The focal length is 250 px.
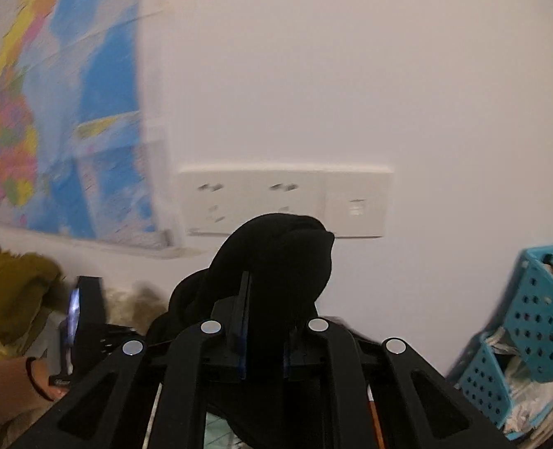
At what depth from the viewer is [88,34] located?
0.205 m

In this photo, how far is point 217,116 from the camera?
10.28 inches

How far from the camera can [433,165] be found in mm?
262

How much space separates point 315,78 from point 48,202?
1.595ft

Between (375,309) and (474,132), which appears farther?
(375,309)

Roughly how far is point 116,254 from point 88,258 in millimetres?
83

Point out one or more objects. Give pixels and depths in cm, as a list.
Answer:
- wall map [54,112]: 25.6 cm
- socket panel [285,203]: 29.8 cm

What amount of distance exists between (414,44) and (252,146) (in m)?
0.229

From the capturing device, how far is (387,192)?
281 millimetres

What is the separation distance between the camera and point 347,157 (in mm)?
270

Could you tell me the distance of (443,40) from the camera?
19.2cm

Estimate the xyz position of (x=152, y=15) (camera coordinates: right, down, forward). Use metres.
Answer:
(-0.148, -0.255, 0.204)

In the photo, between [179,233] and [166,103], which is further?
[179,233]

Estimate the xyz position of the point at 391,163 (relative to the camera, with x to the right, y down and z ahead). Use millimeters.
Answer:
(133, -69, 267)

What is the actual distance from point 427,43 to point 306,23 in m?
0.143

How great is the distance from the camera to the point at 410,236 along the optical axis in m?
0.304

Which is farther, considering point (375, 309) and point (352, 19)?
point (375, 309)

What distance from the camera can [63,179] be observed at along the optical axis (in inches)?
12.03
